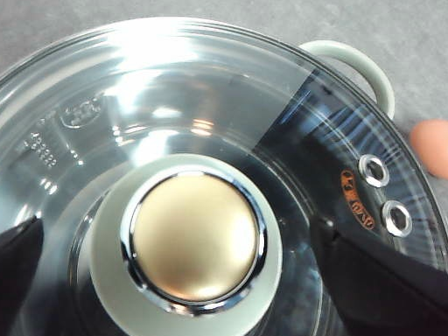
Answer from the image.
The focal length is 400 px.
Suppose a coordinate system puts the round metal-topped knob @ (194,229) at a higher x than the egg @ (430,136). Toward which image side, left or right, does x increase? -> left
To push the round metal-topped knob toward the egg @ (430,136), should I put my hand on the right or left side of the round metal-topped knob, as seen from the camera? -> left
